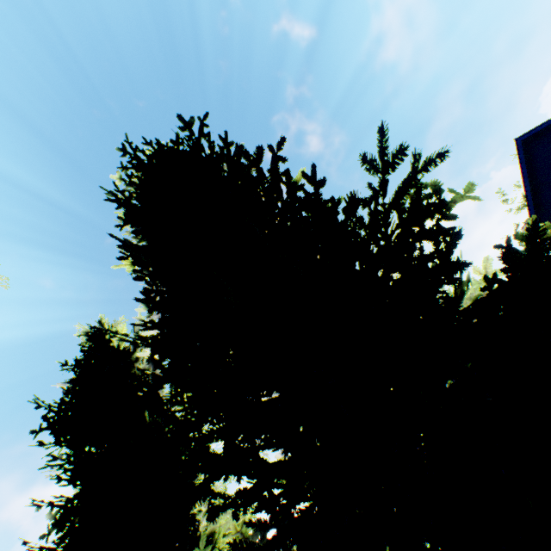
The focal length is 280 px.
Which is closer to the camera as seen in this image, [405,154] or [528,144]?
[405,154]

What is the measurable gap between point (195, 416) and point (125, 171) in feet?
24.1

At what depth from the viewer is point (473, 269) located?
3814mm

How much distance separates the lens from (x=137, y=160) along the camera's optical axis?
6875 mm

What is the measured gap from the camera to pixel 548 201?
718 inches

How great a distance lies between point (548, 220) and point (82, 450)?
26.9m

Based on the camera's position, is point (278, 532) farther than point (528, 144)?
No

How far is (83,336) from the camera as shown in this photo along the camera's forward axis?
10.7 m

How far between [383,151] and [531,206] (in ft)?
76.7

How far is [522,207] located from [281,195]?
48781 mm

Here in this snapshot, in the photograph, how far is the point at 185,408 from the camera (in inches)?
60.1

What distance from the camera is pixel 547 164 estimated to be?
59.9ft

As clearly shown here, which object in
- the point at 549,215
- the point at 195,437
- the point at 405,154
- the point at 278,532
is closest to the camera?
the point at 195,437

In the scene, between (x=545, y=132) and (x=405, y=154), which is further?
(x=545, y=132)

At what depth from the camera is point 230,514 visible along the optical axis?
6375 millimetres

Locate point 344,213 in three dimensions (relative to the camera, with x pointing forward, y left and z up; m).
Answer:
(2.38, -0.60, 0.54)

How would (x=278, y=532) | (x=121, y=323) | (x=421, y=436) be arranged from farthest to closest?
(x=121, y=323), (x=421, y=436), (x=278, y=532)

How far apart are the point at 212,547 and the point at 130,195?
262 inches

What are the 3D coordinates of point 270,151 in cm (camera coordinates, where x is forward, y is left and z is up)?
(361, 6, 163)

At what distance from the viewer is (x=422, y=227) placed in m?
2.81

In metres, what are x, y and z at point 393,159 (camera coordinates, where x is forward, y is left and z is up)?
(2.16, -0.93, 0.91)

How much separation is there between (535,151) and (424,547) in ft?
83.7

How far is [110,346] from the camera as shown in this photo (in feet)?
29.8
